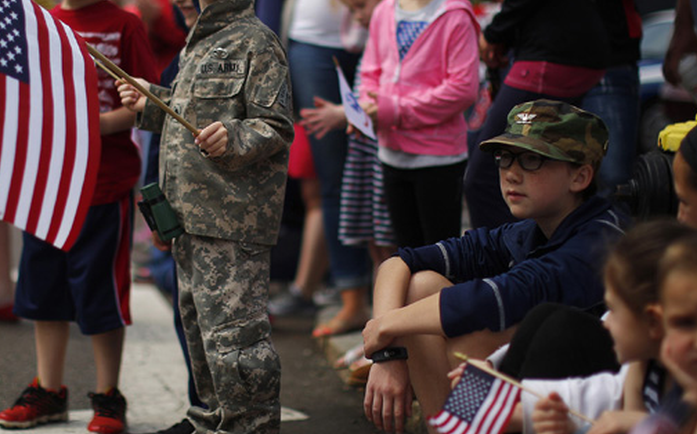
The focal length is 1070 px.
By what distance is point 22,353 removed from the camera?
514 centimetres

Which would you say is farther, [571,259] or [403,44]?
[403,44]

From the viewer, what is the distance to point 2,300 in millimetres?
5846

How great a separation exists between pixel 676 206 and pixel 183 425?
1893 mm

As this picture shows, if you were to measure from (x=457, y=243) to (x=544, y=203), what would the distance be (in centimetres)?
37

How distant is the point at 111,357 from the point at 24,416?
1.27 ft

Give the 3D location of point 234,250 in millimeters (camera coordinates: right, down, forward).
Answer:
(-359, 106, 3370)

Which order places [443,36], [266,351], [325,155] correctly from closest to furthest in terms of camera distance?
[266,351] < [443,36] < [325,155]

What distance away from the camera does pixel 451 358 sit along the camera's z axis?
2.92 meters

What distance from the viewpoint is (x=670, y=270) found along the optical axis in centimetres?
202

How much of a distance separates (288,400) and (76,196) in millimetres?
1461

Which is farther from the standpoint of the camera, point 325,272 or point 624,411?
point 325,272

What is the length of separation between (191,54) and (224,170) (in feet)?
1.42

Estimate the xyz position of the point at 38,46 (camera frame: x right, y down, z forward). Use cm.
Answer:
(-104, -57, 357)

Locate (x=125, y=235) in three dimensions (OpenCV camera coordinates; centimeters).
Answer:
(-86, 7, 410)

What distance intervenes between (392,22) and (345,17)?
75cm

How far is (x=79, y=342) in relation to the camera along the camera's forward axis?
5.45 meters

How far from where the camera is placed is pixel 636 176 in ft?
10.6

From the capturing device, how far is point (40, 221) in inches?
139

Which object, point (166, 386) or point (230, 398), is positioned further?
point (166, 386)

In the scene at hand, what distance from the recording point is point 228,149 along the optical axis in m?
3.21

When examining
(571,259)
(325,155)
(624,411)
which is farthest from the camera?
(325,155)

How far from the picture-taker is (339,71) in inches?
170
